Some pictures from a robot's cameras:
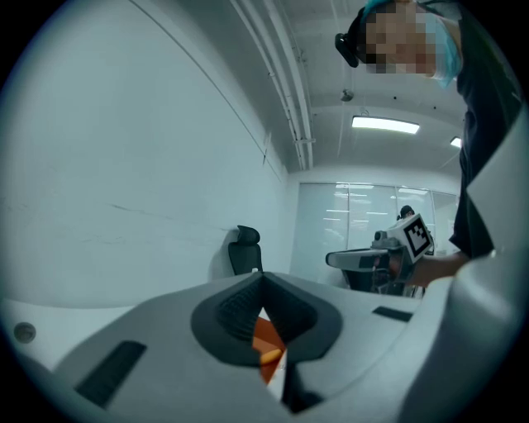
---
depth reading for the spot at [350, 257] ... 0.18 m.
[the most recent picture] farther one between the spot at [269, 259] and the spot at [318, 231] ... The spot at [318, 231].
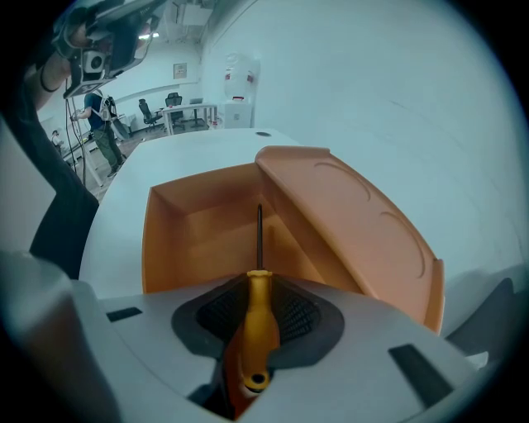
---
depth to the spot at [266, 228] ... 0.16 m.
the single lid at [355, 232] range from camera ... 0.09 m.
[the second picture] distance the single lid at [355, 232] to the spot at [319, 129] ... 0.72 m.
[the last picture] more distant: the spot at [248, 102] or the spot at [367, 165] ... The spot at [248, 102].
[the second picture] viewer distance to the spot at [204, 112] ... 2.66 m.
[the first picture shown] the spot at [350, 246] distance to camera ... 2.16 m.
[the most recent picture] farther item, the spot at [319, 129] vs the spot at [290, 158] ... The spot at [319, 129].
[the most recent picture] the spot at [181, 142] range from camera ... 0.35 m.
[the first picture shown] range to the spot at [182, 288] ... 0.66 m.
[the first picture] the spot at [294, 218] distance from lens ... 2.67 m.
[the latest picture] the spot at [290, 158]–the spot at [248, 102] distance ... 1.28 m.
